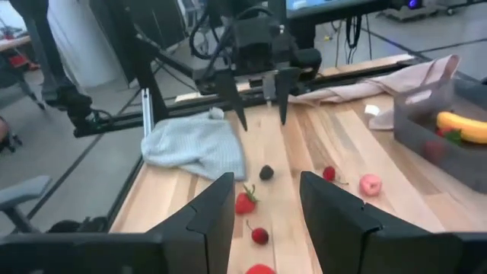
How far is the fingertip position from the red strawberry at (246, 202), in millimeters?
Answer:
roughly 284 mm
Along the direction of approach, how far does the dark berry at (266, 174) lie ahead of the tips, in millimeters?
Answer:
Roughly 292 mm.
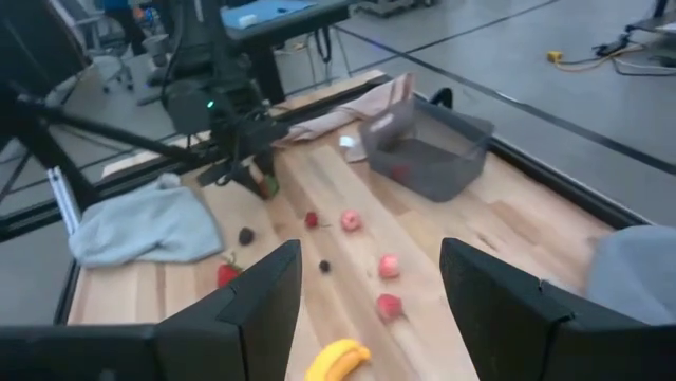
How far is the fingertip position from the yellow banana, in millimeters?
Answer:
roughly 289 mm
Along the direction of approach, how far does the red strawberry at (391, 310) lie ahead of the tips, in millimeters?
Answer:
Roughly 229 mm.
